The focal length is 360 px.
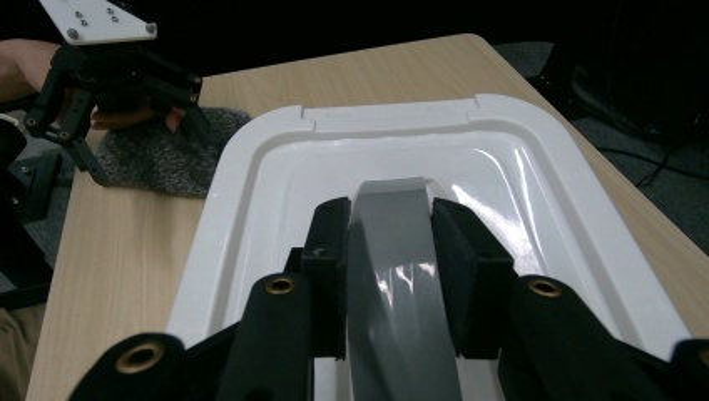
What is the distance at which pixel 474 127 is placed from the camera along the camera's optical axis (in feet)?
0.62

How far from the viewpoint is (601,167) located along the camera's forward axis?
0.42 metres

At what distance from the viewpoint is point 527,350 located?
5.8 centimetres

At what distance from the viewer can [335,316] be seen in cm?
7.4

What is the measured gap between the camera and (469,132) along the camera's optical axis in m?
0.19

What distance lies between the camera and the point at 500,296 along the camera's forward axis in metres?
0.07

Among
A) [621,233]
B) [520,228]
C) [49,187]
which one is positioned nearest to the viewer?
[621,233]

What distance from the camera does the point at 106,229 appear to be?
368 mm

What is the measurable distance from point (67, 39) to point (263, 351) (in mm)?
324

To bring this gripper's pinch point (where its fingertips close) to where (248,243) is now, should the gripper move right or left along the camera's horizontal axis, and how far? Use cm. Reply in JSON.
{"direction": "left", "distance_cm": 5.4}

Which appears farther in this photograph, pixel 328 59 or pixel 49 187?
pixel 49 187

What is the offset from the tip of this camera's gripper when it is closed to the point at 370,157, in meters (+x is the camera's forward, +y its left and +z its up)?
(0.071, 0.001, 0.028)

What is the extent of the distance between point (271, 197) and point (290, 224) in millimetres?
17

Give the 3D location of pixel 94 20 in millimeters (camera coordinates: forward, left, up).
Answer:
(275, 198, 137)

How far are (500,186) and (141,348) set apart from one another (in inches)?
6.16

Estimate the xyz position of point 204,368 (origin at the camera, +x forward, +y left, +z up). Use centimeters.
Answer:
(6.4, 2.6, -3.0)

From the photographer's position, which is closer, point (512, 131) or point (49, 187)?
point (512, 131)

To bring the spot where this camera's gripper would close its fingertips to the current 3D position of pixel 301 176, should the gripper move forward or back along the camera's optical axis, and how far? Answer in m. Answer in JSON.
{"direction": "forward", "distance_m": 0.066}

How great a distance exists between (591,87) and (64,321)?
5.929 feet

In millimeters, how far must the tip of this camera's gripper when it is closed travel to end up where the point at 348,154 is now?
79

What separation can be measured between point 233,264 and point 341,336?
77 millimetres

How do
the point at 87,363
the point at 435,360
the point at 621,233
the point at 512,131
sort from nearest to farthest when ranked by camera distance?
the point at 435,360 → the point at 621,233 → the point at 512,131 → the point at 87,363

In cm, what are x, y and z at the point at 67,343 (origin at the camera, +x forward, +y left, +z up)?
(30.0, 23.8, -11.9)

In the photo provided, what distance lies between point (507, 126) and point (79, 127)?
0.32 meters

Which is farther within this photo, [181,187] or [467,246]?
[181,187]

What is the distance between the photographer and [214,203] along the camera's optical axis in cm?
15.8

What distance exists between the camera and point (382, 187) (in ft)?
0.37
